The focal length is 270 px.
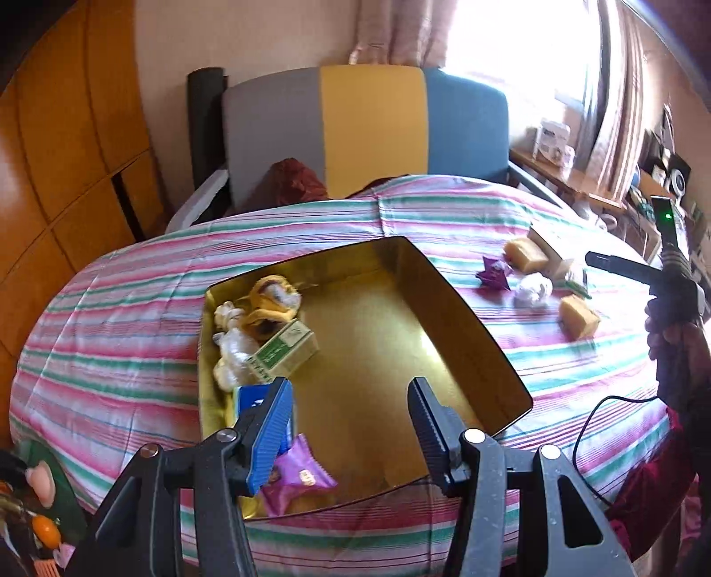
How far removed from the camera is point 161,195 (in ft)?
3.47

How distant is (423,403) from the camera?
0.10 m

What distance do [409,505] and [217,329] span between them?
0.928ft

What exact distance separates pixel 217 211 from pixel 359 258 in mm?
893

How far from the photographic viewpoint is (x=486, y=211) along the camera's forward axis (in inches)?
19.23

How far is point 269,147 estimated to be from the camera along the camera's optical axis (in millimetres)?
836

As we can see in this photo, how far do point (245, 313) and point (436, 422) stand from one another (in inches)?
10.93

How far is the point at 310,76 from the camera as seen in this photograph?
69.6cm

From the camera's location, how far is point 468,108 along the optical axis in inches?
29.79

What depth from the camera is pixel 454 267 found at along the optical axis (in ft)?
1.30

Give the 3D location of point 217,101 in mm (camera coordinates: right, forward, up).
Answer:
(-512, 735, 805)

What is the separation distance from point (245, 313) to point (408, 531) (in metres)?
0.29

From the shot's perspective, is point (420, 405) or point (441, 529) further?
point (441, 529)

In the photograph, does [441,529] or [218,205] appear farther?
[218,205]

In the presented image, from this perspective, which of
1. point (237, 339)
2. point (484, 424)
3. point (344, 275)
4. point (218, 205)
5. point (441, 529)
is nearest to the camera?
point (441, 529)

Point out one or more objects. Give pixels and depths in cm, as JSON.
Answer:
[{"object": "blue packet", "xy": [249, 397], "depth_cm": 23.4}]

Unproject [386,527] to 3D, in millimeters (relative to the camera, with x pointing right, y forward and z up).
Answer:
(31, 174, -182)

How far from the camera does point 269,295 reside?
0.921 ft
